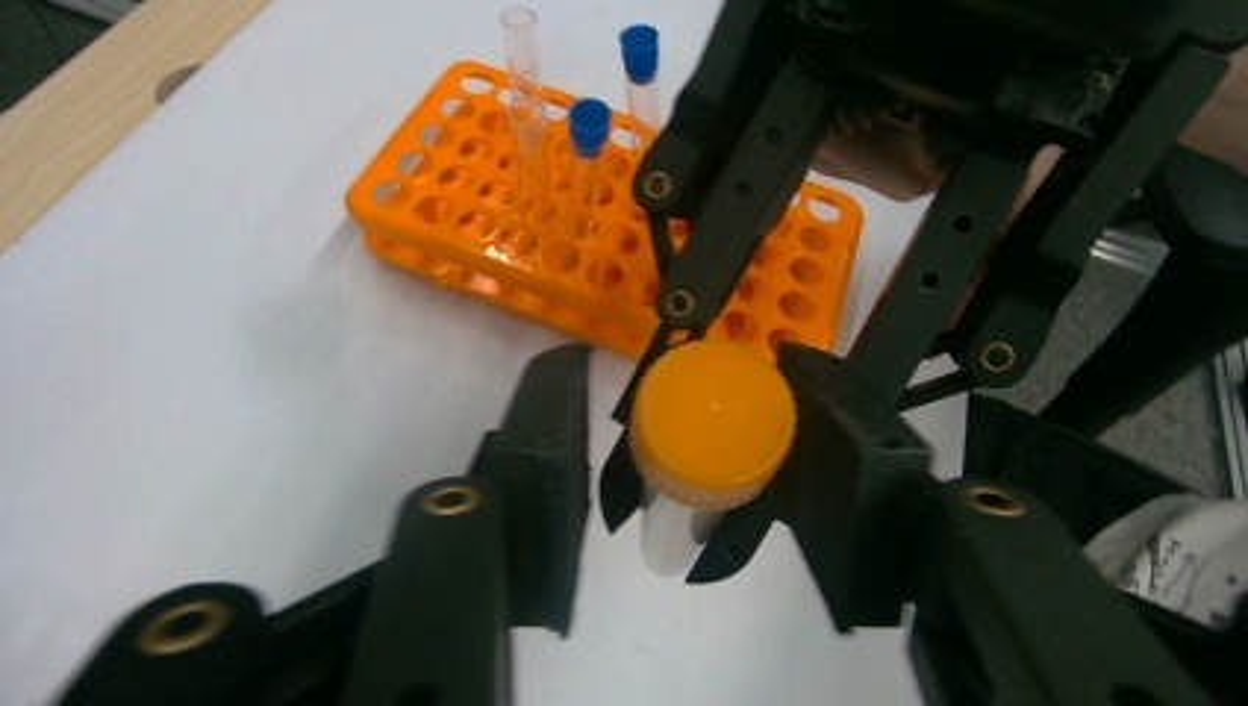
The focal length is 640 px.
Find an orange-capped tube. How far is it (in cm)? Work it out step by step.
Location: (713, 422)
Edges: (634, 458), (781, 458)
Size in the image = 781 − 634 = 147 px
Real size ≈ 2.1 cm
Distance from the camera = focal length × real size ÷ size in the image = 640 × 2.1 ÷ 147 = 9.1 cm
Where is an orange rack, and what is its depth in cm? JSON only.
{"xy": [448, 227], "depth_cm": 30.3}
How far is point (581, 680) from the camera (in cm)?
26.3
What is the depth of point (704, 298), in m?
0.13
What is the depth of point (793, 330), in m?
0.30
